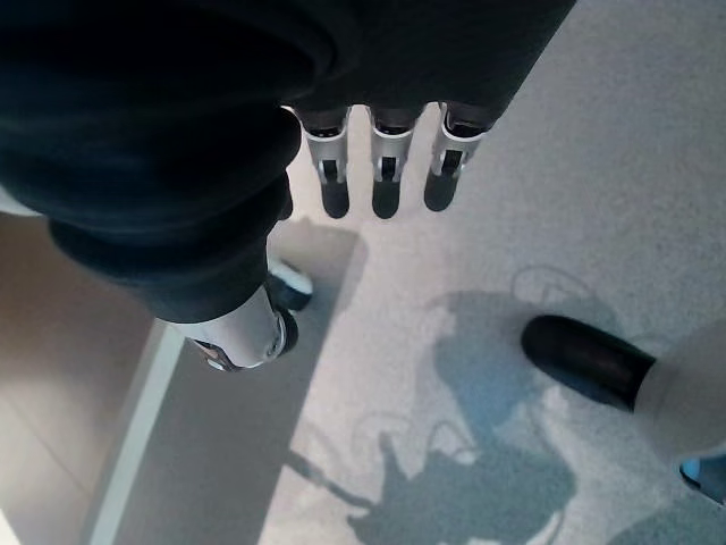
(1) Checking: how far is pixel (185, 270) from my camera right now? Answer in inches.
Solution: about 2.9 inches
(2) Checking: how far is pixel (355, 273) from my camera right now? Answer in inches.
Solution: about 21.4 inches
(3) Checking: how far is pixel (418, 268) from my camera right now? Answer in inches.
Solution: about 19.6 inches
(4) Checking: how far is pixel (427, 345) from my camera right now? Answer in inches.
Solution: about 18.5 inches
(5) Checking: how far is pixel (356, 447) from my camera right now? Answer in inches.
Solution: about 18.8 inches
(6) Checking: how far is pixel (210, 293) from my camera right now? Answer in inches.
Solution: about 3.4 inches
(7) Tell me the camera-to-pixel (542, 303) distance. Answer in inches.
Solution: about 16.9 inches
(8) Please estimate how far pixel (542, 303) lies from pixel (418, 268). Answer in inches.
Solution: about 6.2 inches
